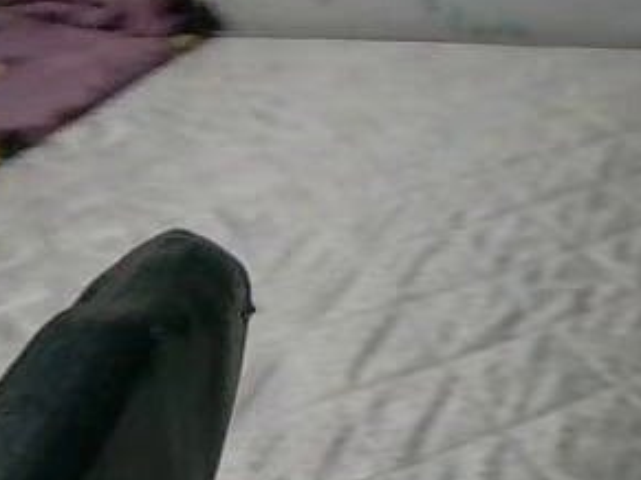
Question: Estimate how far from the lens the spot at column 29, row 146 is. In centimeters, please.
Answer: 130.2 cm

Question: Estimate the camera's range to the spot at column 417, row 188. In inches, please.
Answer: 39.4 in

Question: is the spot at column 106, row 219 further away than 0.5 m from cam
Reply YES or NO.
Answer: YES

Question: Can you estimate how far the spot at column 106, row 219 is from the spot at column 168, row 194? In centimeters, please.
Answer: 7.5 cm

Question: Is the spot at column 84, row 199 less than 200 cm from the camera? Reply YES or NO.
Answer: YES

